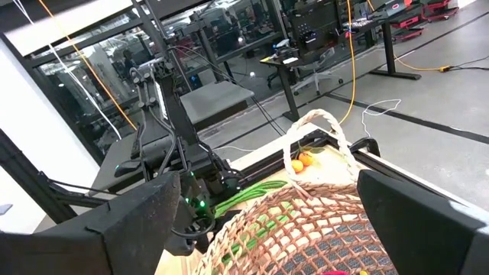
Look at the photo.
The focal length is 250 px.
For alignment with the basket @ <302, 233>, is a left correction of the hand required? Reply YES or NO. NO
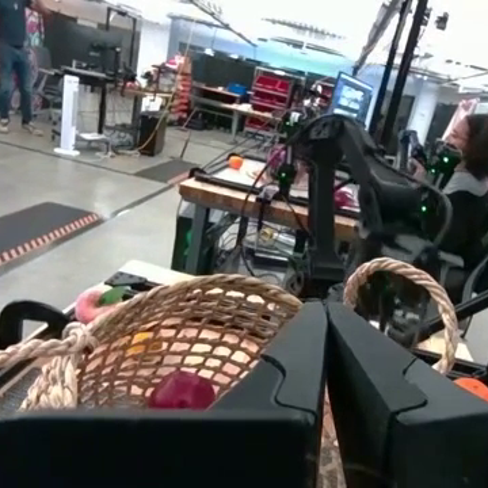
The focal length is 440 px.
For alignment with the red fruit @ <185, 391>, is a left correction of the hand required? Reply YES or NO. YES
